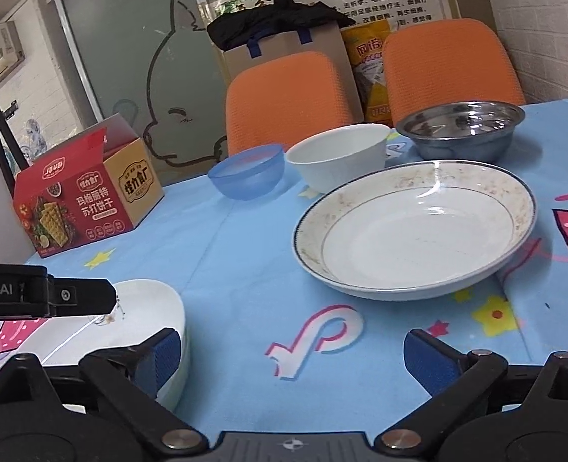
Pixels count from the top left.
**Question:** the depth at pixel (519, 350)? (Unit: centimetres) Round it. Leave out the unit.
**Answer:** 15

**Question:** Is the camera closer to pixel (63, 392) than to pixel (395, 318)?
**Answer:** yep

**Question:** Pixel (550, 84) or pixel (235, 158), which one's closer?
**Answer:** pixel (235, 158)

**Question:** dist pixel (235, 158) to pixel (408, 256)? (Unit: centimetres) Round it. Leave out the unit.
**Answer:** 31

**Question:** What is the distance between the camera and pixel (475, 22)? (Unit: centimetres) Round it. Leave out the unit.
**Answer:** 80

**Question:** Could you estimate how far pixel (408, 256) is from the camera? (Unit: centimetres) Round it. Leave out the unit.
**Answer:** 25

